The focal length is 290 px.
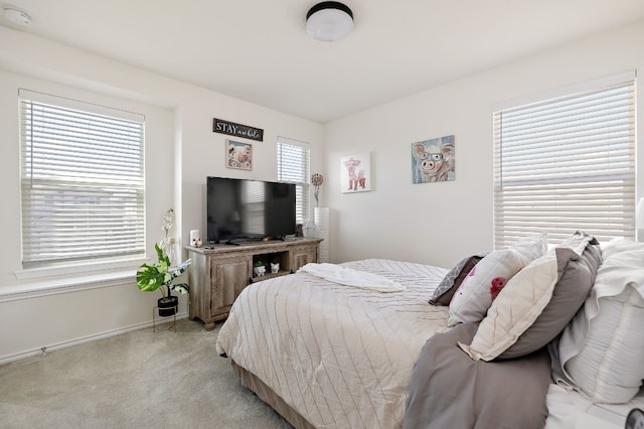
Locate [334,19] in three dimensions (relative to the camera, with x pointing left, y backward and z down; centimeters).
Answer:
(-9, -202, -138)

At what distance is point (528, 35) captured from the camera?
2328 mm

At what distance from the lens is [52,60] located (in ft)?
8.02

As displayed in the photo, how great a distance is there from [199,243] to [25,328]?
4.97 ft

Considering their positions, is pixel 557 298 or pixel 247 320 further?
pixel 247 320

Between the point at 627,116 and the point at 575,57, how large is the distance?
64 cm

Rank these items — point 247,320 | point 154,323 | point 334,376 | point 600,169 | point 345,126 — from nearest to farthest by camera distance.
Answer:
point 334,376, point 247,320, point 600,169, point 154,323, point 345,126

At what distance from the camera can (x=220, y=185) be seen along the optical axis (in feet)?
10.7

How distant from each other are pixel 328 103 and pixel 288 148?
906 millimetres

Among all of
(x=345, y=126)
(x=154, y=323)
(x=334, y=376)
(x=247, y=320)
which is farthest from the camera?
(x=345, y=126)

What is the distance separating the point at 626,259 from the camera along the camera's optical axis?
3.56ft

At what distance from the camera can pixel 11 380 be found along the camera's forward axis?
2064 millimetres

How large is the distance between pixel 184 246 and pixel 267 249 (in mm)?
931

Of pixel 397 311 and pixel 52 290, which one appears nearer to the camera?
pixel 397 311

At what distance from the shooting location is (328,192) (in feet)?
15.0

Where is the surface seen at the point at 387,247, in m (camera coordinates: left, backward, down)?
(-0.87, -3.78, 0.43)

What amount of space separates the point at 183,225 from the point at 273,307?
207 cm

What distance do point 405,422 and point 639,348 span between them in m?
0.74

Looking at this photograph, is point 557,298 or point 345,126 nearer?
point 557,298

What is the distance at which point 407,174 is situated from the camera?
3.56 metres

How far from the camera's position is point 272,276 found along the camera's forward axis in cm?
343

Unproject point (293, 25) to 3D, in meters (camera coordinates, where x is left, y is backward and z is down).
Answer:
(0.22, -2.22, -1.47)

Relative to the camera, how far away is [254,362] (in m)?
1.72
